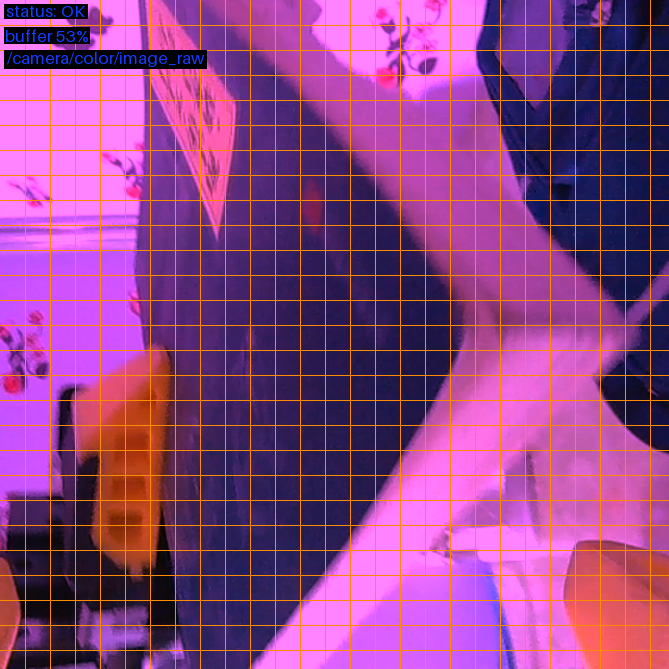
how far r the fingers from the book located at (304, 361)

3.5 cm

